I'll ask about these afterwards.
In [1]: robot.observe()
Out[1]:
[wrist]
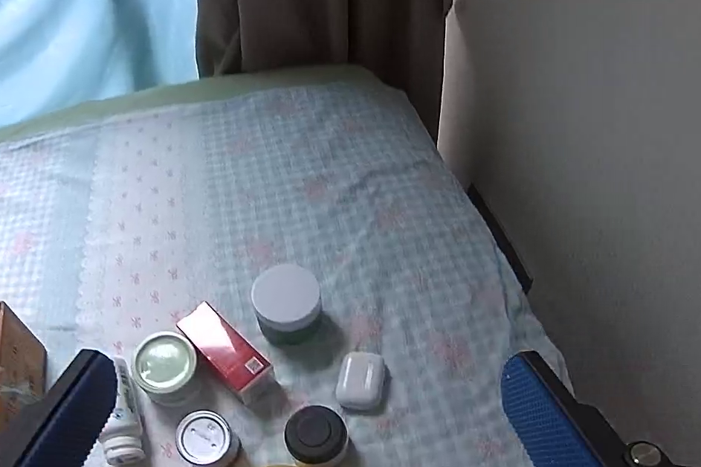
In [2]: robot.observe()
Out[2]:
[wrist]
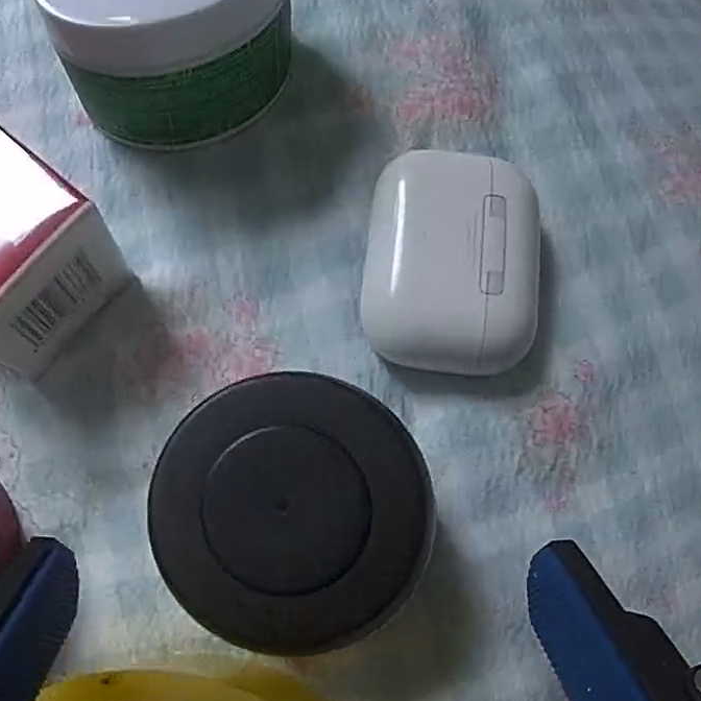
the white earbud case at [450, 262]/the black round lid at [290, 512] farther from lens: white earbud case
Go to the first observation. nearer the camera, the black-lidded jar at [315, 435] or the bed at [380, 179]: black-lidded jar
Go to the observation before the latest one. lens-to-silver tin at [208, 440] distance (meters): 0.36
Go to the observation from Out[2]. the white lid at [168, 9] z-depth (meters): 0.13
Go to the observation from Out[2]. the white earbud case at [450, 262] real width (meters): 0.04
